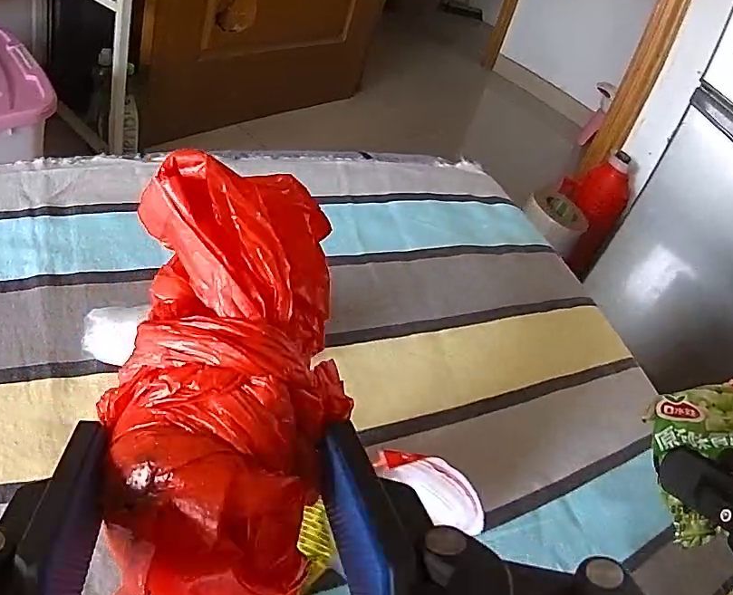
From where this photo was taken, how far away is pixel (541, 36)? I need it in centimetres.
Around 229.4 centimetres.
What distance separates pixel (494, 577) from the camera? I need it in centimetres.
Around 7.3 centimetres.
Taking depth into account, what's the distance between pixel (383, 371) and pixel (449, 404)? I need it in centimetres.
Around 3.5 centimetres.
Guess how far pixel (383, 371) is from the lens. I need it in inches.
Around 10.1 inches.
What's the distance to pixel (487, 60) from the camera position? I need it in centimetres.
Around 251.7 centimetres.
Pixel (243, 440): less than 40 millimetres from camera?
No.
